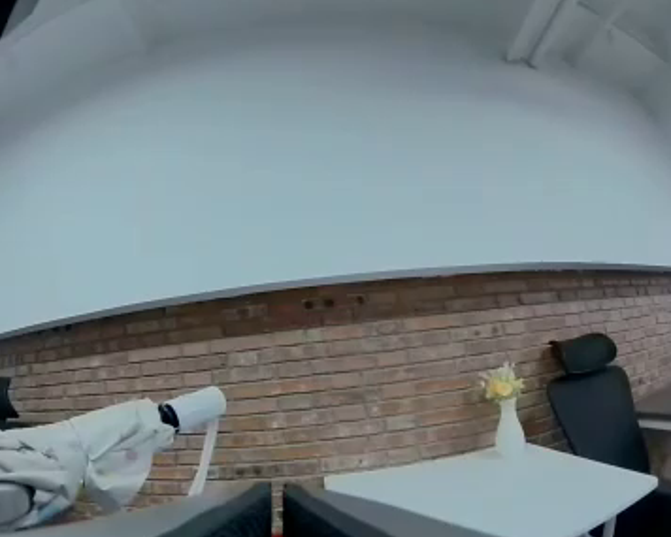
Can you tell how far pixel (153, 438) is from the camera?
About 16.6 cm from the camera.
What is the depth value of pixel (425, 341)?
Around 107.2 cm.
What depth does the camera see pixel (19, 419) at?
I'd say 72.6 cm.
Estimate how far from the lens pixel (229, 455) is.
Roughly 82.7 cm from the viewpoint.
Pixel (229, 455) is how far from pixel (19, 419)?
Looks like 116.0 cm.
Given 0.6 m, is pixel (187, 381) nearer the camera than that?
no
